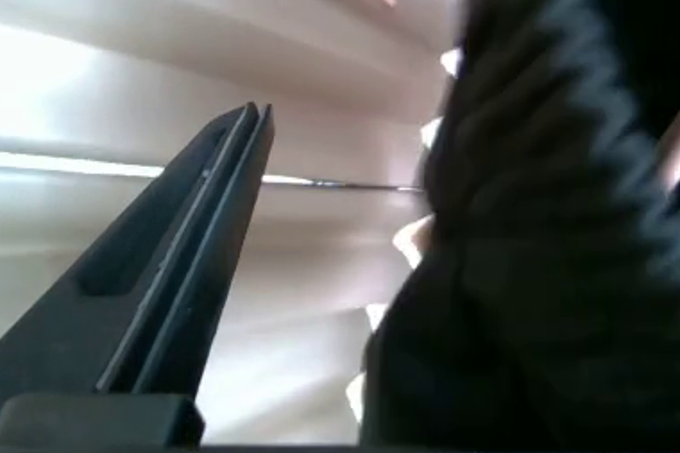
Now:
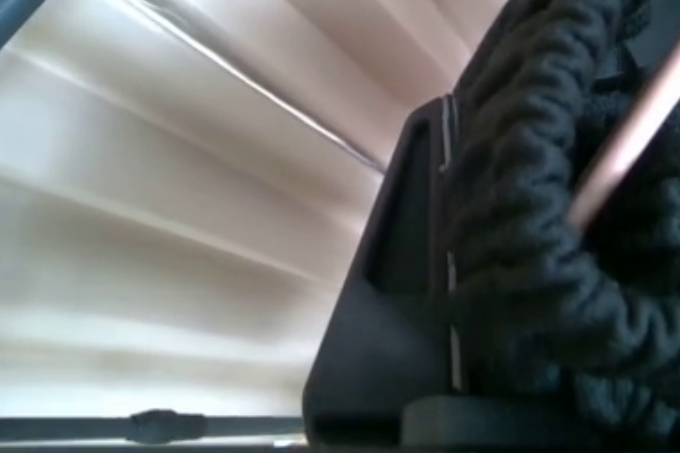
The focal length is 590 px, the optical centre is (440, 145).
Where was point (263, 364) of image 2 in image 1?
[280, 406]
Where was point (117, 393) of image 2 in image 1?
out of view
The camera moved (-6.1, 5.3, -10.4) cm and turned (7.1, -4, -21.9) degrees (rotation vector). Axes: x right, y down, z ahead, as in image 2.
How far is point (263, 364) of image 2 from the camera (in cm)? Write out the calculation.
Match in image 1: (280, 406)
Lens distortion: small
Without the rotation = (280, 406) rotated by (-7.1, 4, 21.9) degrees = (213, 414)
Shift in x = 213 - 263 = -50 px
Pixels from centre = 213 - 440 = -227 px
Depth = (focal length * move right - pixels from centre * move ahead) / shift = (590 * (-6.1) - (-227) * (-10.4)) / (-50) = (-3599 - 2360.8) / (-50) = -5959.8 / (-50) = 119.2 cm
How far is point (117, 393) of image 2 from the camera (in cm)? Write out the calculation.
Match in image 1: out of view, so can't triangulate
Depth by eye ≈ 92.3 cm
